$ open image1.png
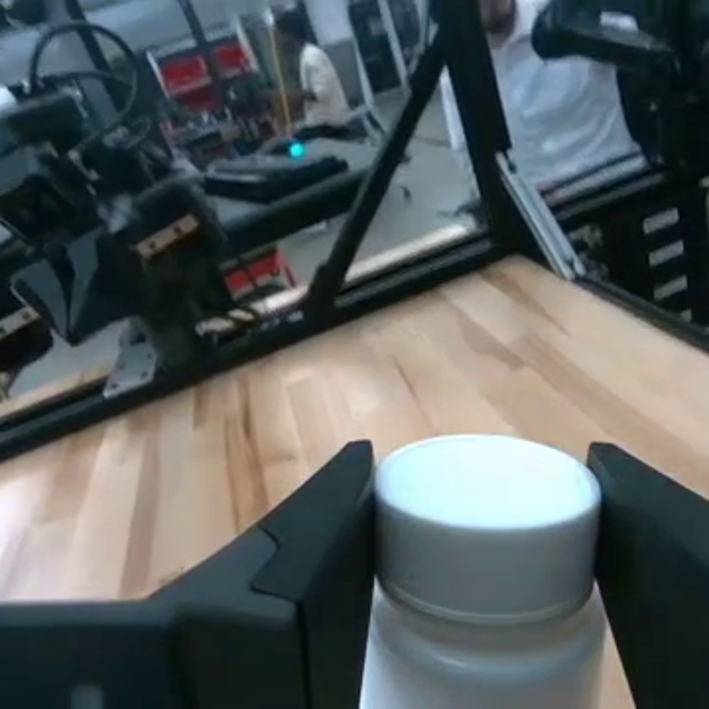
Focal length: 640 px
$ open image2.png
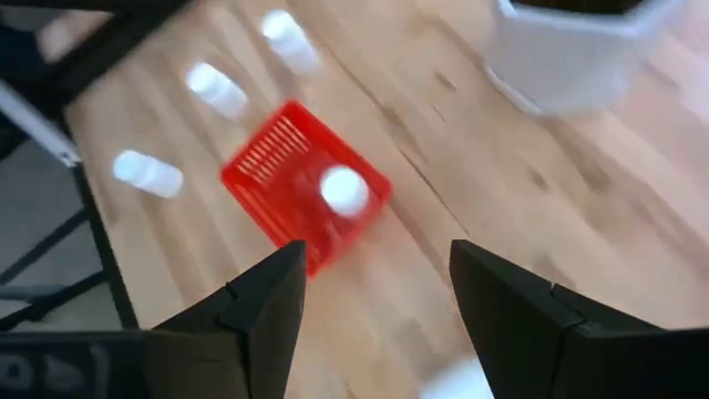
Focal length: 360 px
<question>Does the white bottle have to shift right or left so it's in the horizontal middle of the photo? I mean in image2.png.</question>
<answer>Right</answer>
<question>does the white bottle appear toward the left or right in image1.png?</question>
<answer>Right</answer>
